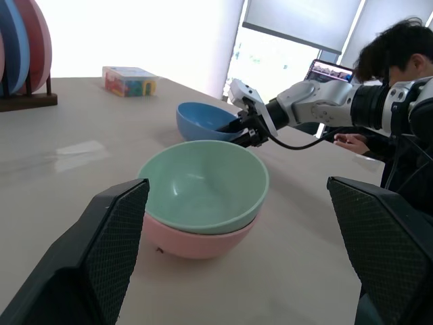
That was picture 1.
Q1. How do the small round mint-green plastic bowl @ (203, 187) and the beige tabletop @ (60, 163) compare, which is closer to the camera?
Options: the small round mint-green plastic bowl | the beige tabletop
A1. the small round mint-green plastic bowl

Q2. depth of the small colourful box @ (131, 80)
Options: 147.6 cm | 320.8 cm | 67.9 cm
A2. 67.9 cm

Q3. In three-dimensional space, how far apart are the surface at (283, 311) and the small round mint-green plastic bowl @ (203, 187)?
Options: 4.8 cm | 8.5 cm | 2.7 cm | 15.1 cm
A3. 15.1 cm

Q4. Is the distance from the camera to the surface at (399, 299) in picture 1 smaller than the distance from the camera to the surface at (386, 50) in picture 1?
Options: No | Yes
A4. Yes

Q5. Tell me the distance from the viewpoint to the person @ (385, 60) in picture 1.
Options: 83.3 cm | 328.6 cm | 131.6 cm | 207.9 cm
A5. 83.3 cm

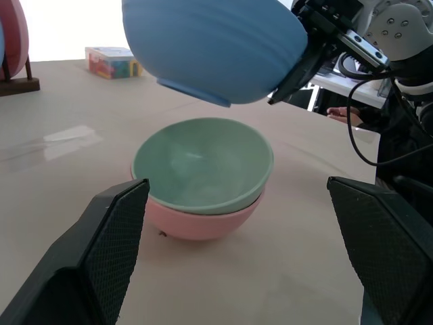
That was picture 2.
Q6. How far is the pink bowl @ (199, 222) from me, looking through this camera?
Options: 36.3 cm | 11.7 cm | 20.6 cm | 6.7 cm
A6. 20.6 cm

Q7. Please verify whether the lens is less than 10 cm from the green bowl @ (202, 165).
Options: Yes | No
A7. No

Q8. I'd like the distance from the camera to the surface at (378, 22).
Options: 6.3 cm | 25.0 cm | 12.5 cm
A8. 25.0 cm

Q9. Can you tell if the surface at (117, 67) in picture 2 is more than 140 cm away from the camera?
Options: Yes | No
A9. No

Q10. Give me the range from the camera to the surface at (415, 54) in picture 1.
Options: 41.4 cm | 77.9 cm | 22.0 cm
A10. 77.9 cm

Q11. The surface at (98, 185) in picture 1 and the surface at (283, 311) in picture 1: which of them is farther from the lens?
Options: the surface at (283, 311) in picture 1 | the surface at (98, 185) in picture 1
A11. the surface at (98, 185) in picture 1

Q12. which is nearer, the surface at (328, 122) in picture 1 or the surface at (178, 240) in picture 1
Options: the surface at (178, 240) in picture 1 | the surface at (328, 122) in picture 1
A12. the surface at (178, 240) in picture 1

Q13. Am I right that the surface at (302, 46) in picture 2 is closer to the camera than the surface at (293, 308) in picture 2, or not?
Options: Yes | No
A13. Yes

